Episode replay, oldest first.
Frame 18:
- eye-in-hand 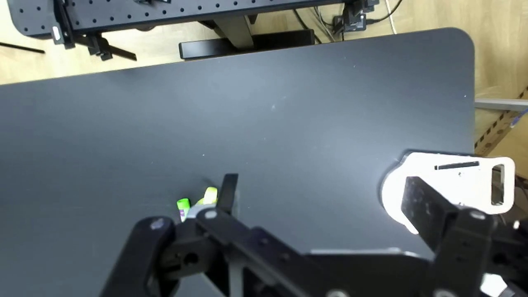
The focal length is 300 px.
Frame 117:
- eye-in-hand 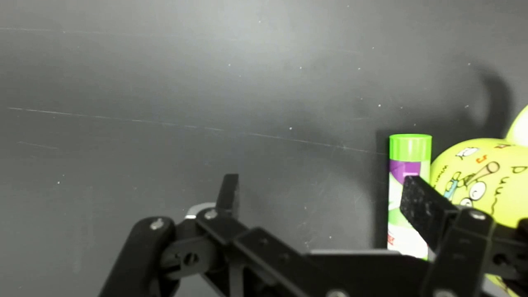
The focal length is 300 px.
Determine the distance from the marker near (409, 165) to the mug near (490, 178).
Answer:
Approx. 46 millimetres.
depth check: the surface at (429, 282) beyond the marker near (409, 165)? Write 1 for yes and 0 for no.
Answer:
0
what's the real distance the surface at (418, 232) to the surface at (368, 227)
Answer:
Approx. 91 millimetres.
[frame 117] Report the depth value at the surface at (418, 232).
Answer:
Approx. 142 millimetres.
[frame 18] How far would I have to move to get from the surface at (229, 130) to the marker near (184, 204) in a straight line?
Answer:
Approx. 199 millimetres.
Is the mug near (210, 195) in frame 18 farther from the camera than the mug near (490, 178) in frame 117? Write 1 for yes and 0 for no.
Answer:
1
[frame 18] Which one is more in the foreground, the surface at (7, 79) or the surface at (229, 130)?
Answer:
The surface at (229, 130).
